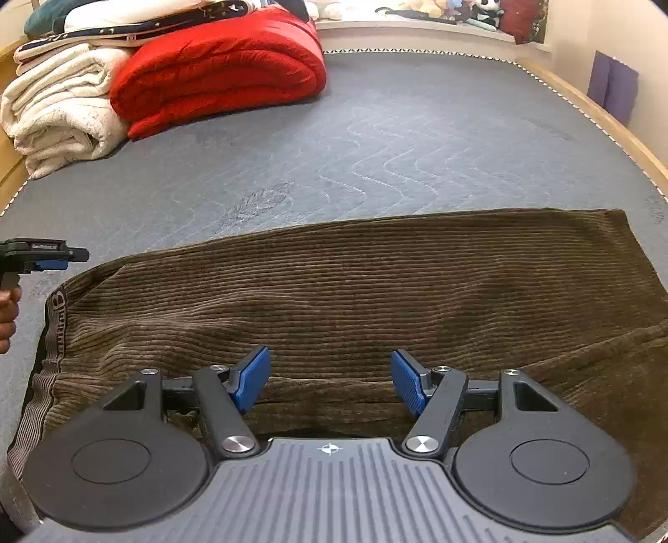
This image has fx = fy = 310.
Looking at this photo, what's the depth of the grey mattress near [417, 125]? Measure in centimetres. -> 54.3 centimetres
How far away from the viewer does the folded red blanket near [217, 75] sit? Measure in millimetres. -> 569 millimetres
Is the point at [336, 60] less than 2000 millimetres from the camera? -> Yes
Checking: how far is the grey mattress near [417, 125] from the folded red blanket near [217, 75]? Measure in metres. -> 0.470 metres
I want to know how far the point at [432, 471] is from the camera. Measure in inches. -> 2.0 inches
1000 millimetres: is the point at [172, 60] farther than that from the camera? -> No
